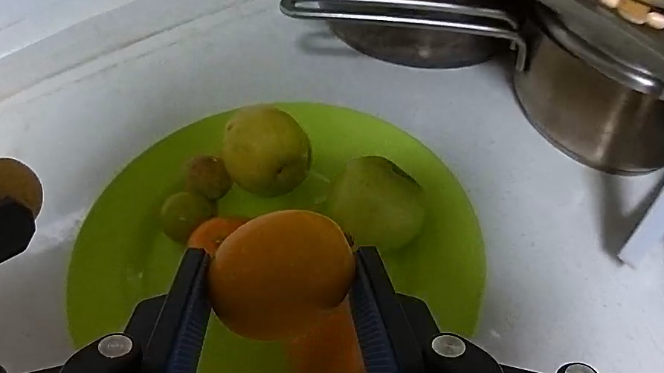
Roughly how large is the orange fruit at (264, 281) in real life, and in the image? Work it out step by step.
True size ≈ 3.7 cm
Opposite edges: (212, 308), (347, 240)
Apparent size = √((347 - 212)² + (308 - 240)²) = 151 px
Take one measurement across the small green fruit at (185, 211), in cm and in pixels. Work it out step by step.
True size ≈ 3.0 cm
Opposite edges: (163, 232), (202, 196)
Apparent size = √((202 - 163)² + (232 - 196)²) = 53 px
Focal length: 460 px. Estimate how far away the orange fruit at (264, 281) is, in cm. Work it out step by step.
Distance = focal length × true size / apparent size = 460 × 3.7 / 151 = 11.3 cm
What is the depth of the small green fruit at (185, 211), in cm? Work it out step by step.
Distance = focal length × true size / apparent size = 460 × 3.0 / 53 = 26.0 cm
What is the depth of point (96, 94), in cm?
37.9
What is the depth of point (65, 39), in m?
0.398
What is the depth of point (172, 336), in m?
0.082
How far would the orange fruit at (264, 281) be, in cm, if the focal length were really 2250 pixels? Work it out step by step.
Distance = focal length × true size / apparent size = 2250 × 3.7 / 151 = 55.1 cm
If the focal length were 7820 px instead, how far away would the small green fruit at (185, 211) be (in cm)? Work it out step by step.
Distance = focal length × true size / apparent size = 7820 × 3.0 / 53 = 442.6 cm
